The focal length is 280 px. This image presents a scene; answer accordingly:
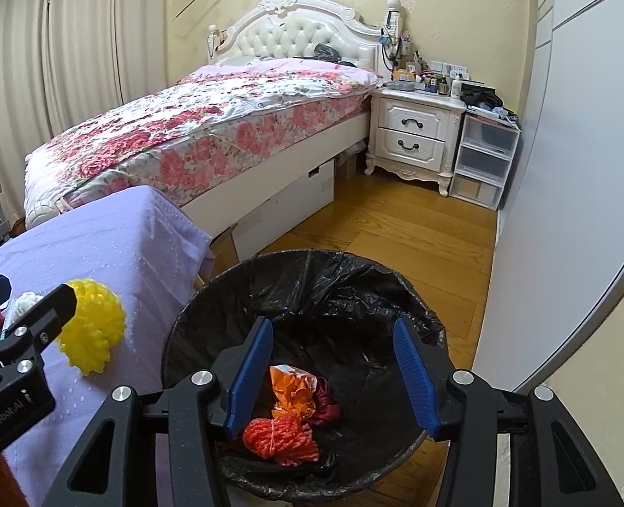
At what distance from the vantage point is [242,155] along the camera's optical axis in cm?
89.0

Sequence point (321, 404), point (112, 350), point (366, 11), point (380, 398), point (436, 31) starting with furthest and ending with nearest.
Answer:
point (366, 11) > point (436, 31) > point (321, 404) > point (380, 398) > point (112, 350)

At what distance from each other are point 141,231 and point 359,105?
1442mm

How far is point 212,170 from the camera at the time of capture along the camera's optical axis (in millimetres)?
812

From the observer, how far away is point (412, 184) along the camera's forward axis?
5.493ft

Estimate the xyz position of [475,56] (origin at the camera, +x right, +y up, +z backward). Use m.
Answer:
(1.021, 1.284, -1.277)

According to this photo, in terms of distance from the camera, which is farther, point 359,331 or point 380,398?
point 359,331

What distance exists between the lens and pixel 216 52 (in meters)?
2.23

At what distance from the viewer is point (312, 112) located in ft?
3.62

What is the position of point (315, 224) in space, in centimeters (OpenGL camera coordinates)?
(1.7, 14.1, -138.4)

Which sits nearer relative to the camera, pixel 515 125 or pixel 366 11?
pixel 515 125

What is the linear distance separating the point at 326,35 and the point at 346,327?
6.992ft

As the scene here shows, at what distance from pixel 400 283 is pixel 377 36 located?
1938mm

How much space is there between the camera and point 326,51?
1.64 metres

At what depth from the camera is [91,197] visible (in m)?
0.51

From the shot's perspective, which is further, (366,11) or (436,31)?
(366,11)

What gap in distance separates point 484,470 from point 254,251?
1.21m

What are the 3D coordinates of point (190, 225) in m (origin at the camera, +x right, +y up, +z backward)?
(-0.192, 0.044, -0.420)

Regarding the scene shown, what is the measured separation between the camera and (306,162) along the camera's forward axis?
123.0 centimetres

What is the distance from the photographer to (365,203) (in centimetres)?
151.8

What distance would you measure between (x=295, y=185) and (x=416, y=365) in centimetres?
120.5

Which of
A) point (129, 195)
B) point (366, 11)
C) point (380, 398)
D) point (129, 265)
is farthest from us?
point (366, 11)

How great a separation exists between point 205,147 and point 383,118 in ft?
3.73
